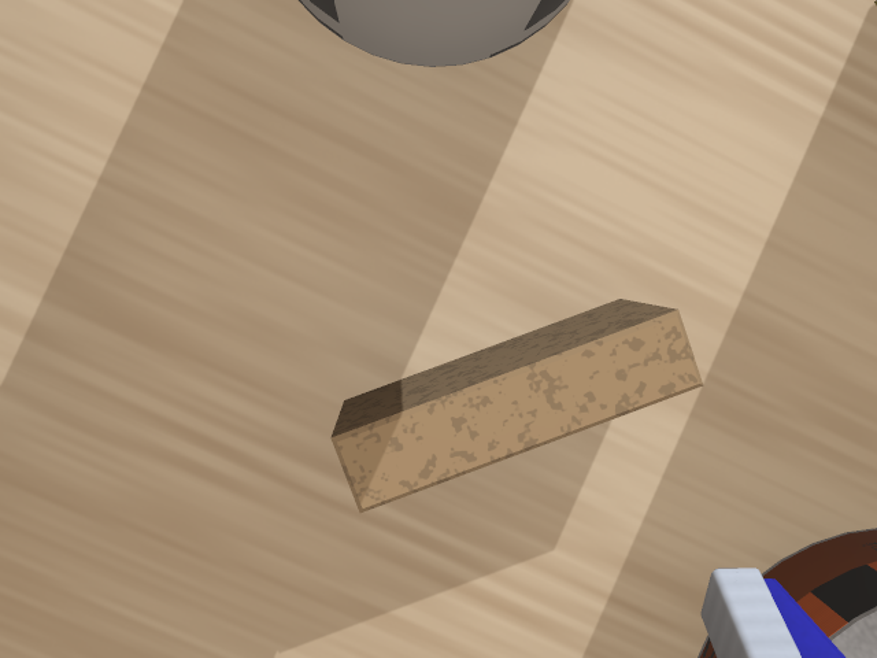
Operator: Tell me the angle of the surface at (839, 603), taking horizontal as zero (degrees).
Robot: 90°
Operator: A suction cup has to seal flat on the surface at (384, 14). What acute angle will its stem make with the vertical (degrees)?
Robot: 90°
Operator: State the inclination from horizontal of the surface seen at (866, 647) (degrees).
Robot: 45°
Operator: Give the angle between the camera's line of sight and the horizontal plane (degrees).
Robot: 84°
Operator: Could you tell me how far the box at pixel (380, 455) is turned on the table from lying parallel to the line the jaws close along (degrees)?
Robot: 20°
